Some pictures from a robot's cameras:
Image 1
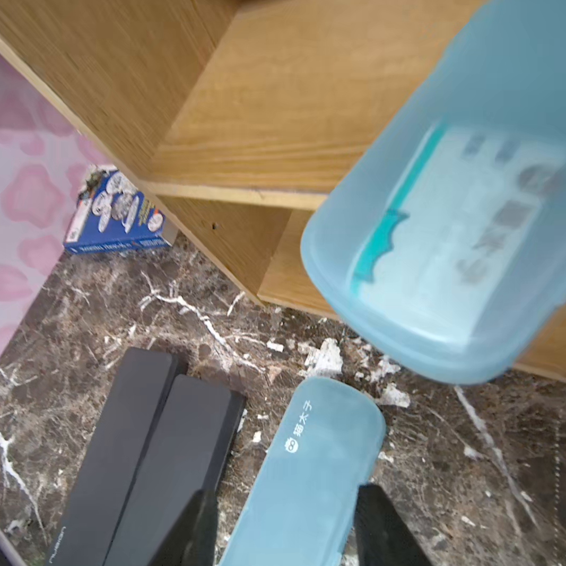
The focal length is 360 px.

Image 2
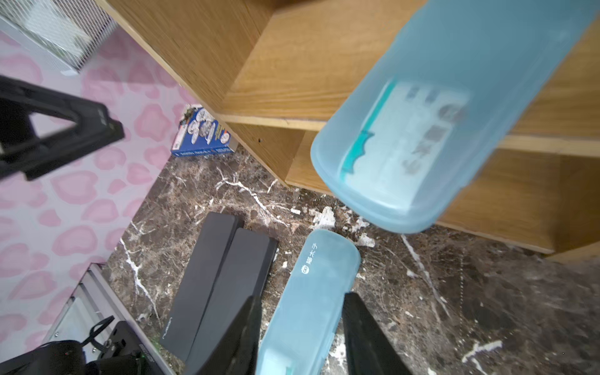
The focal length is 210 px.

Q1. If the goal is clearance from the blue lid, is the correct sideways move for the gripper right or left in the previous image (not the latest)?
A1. left

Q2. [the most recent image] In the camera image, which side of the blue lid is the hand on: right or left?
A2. left

